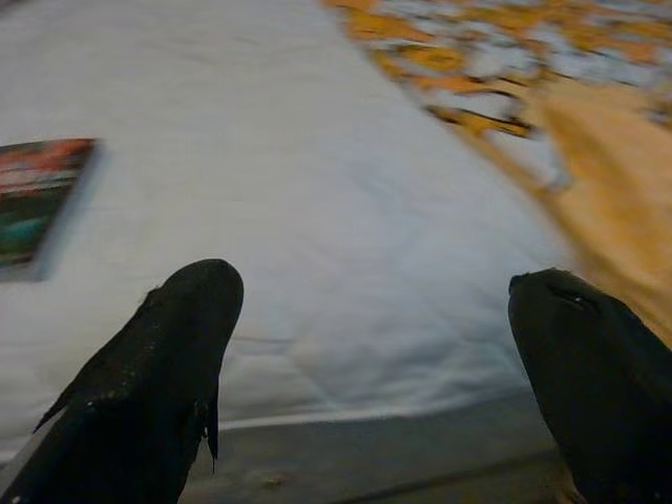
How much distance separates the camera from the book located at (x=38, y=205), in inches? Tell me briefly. 16.1 inches or so.
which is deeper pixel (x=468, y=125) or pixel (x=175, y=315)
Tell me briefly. It's pixel (x=468, y=125).
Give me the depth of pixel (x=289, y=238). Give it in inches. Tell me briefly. I'd say 15.9 inches.
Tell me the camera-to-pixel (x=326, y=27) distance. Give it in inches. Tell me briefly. It's about 34.1 inches away.
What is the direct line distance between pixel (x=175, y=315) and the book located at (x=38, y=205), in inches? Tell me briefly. Around 16.9 inches.
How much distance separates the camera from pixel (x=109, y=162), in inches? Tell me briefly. 19.3 inches from the camera.
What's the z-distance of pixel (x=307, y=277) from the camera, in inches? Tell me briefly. 15.0 inches.
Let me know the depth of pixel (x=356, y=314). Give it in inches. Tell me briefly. 14.7 inches or so.
